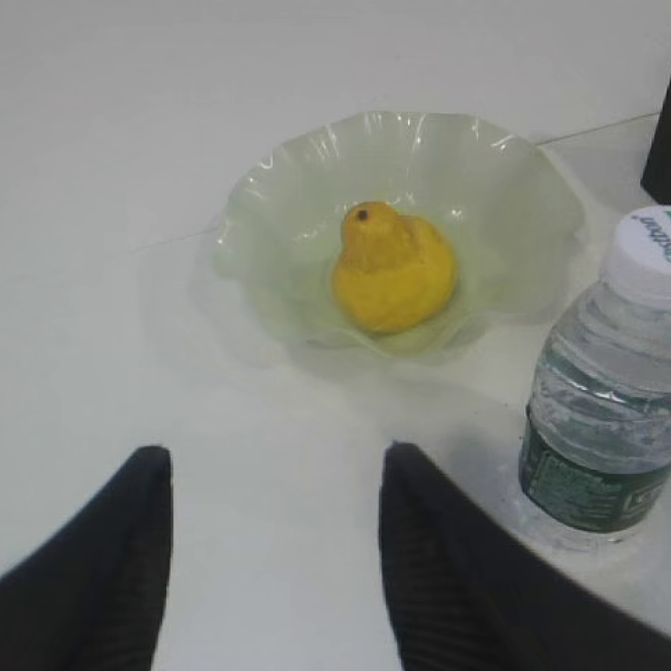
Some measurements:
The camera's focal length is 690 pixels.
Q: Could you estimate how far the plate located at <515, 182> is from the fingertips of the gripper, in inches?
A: 15.1
